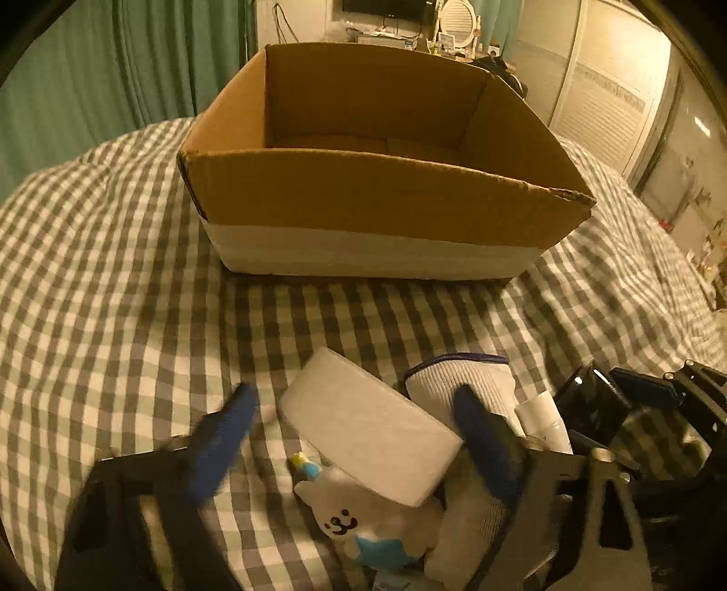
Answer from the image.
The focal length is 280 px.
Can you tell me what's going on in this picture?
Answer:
A gripper is over a checkered cloth with a white block, a smiling plush toy and other small items, with an open cardboard box behind them.
distance camera the white foam block at (x=370, y=428)
Answer:
8.3 cm
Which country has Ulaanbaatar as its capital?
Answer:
Ulaanbaatar is the capital of Mongolia.
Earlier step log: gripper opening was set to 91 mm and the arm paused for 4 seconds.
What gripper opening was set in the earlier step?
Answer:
91 mm
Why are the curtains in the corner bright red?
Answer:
The curtains aren't red; they are green.
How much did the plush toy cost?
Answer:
The photo can't tell us what the plush toy cost.
